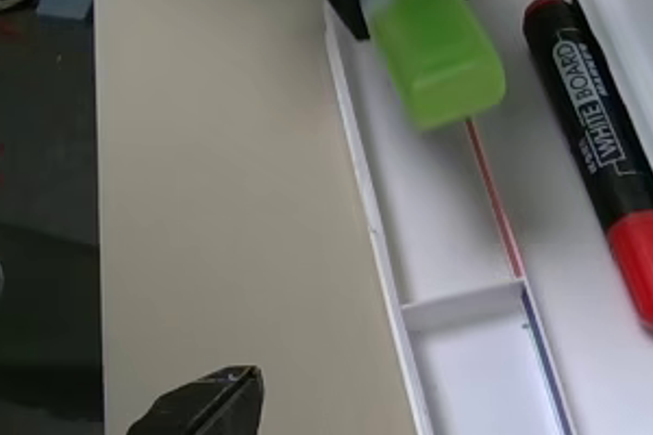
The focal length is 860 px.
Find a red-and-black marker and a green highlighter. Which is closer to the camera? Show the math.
Red-and-black marker: pixel (567, 53), depth ≈ 27.3 cm
Green highlighter: pixel (429, 38), depth ≈ 21.4 cm
Comparison: 21.4 < 27.3
Closer to the camera: green highlighter
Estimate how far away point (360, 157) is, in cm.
26.7
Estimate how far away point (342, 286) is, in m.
0.260
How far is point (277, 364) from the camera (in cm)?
25.1
